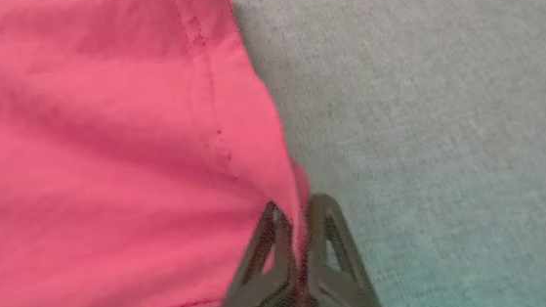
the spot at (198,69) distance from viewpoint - 0.153 m
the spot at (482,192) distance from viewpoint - 0.141 m
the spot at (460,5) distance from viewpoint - 0.197 m
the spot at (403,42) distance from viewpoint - 0.187 m
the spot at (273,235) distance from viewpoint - 0.099 m
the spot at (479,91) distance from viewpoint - 0.164 m
